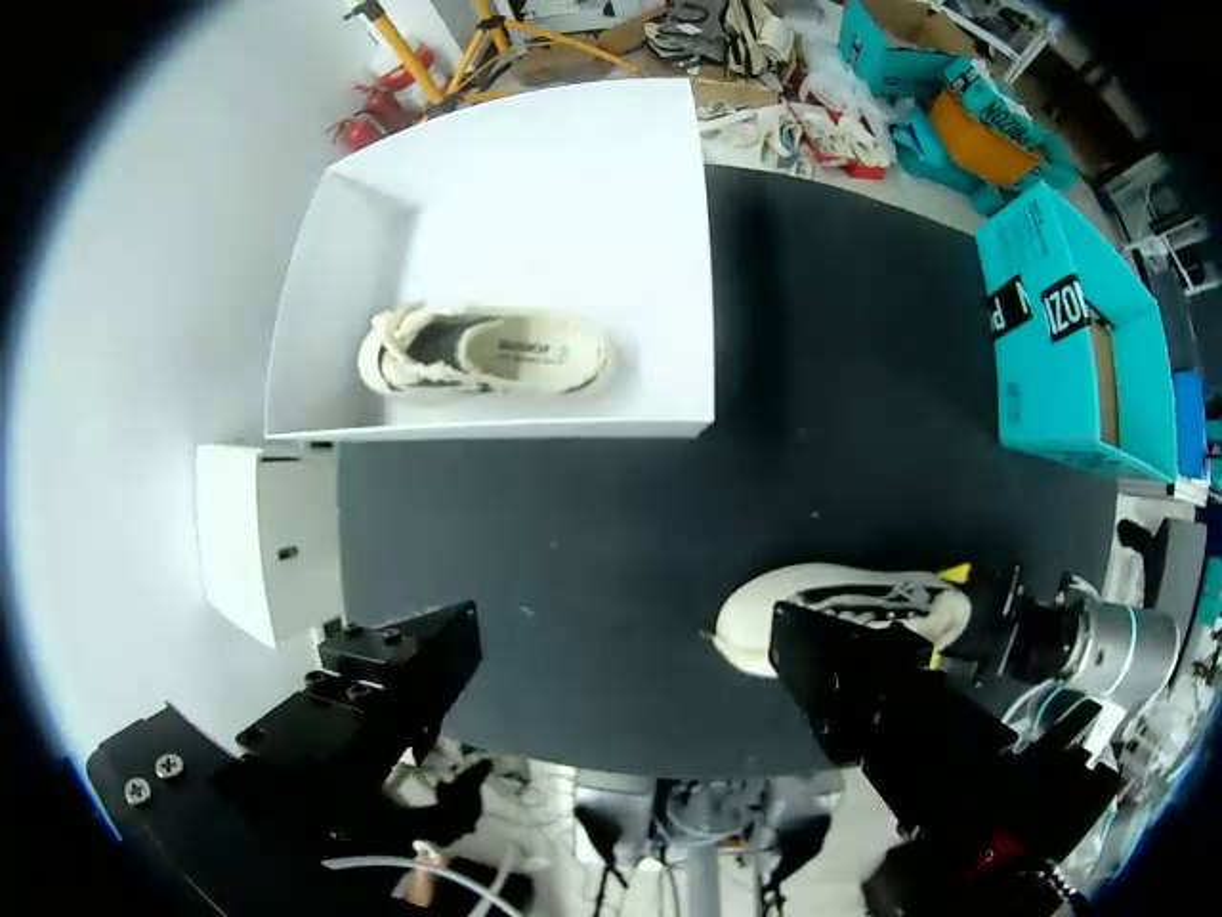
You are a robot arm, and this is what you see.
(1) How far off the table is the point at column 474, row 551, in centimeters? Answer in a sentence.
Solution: It's 0.0 centimetres up.
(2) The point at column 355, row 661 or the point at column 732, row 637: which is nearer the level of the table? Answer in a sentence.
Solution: The point at column 732, row 637 is lower.
